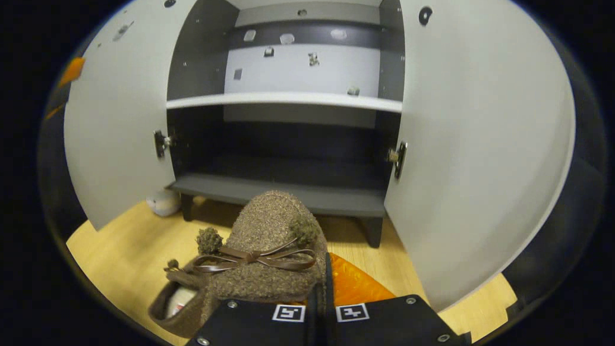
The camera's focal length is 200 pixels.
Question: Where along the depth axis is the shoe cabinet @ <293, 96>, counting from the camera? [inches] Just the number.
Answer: 10.9

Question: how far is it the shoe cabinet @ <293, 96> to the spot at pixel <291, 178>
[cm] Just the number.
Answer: 22.4

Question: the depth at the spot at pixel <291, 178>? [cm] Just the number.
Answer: 44.1

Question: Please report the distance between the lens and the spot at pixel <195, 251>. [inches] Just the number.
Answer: 13.0

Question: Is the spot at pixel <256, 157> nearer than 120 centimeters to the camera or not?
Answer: Yes

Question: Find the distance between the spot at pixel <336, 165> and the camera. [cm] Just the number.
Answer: 53.6

